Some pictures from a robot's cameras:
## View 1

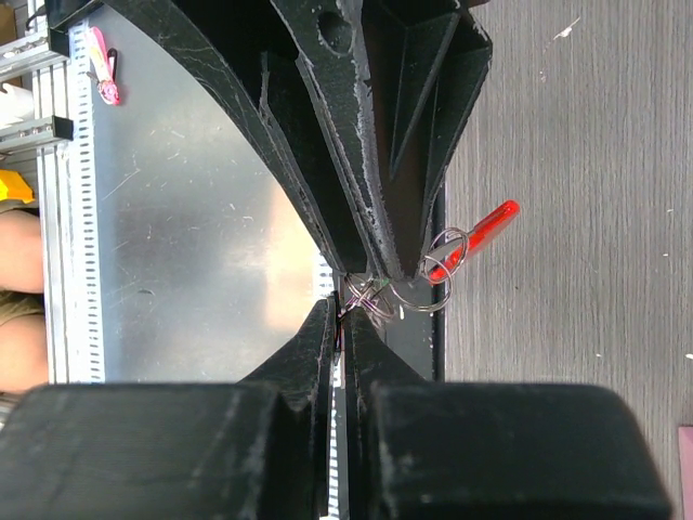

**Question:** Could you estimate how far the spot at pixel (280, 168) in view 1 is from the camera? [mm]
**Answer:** Approximately 132 mm.

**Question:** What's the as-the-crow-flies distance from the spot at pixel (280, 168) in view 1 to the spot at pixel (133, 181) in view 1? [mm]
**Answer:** 494 mm

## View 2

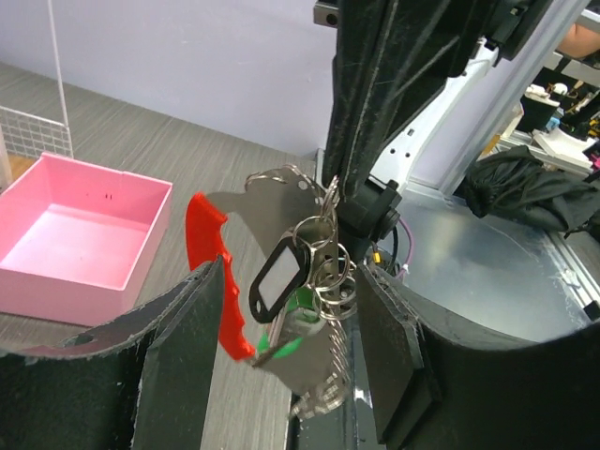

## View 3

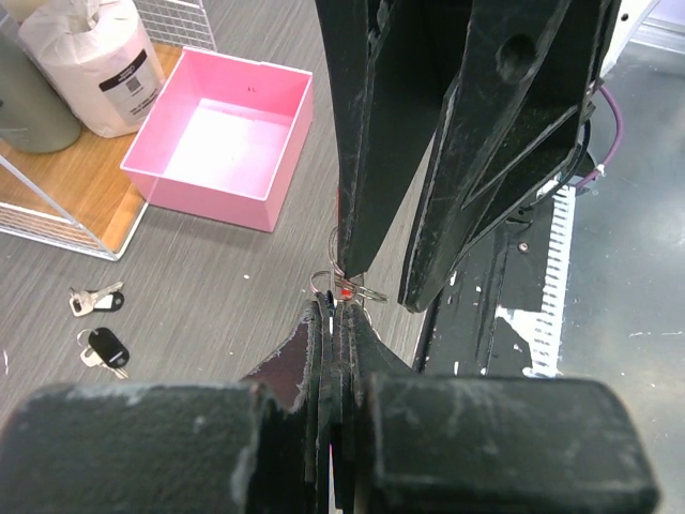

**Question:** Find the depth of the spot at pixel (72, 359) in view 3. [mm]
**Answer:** It's about 402 mm away.

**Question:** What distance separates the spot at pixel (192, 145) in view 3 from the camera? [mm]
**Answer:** Depth: 499 mm.

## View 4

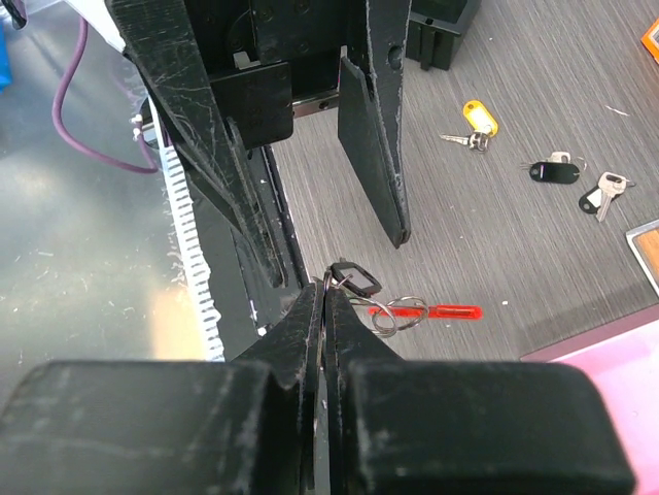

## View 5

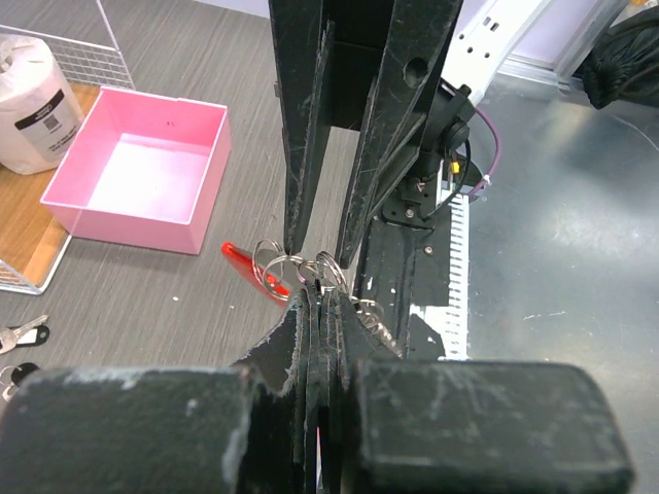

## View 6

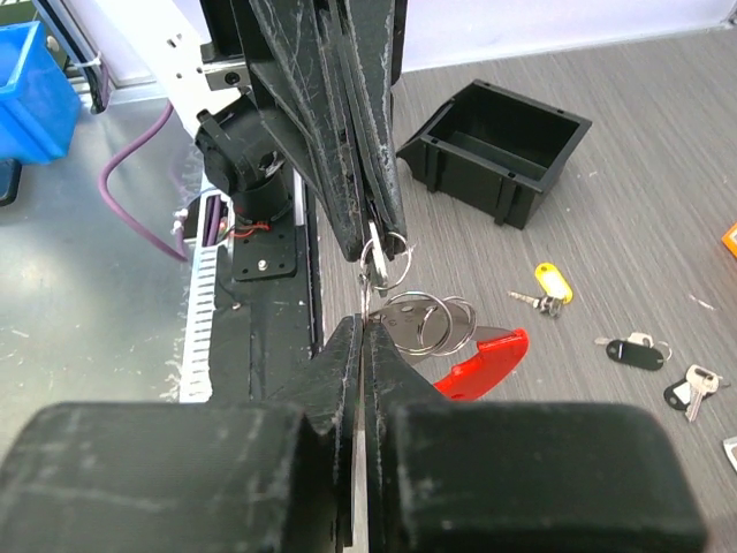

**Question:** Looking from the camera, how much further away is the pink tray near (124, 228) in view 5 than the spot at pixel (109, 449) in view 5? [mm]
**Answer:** 394 mm more distance.

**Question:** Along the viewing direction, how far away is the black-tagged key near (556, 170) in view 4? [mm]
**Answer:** About 422 mm.

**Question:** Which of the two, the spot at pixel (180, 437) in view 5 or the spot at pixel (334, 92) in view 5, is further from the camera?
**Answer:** My answer is the spot at pixel (334, 92) in view 5.

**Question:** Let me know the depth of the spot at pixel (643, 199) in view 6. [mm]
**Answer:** The spot at pixel (643, 199) in view 6 sits about 507 mm away.

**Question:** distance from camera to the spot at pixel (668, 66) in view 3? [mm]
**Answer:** Looks like 585 mm.

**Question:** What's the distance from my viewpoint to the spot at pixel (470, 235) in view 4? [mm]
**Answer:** The depth is 430 mm.

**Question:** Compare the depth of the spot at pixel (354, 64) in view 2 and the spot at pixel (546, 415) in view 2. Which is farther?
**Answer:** It would be the spot at pixel (354, 64) in view 2.

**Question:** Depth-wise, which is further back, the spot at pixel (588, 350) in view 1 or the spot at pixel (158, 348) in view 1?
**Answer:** The farther one is the spot at pixel (158, 348) in view 1.

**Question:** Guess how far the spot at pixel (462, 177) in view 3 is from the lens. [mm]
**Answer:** Depth: 112 mm.

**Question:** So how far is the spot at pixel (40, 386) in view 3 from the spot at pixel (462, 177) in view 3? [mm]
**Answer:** roughly 446 mm

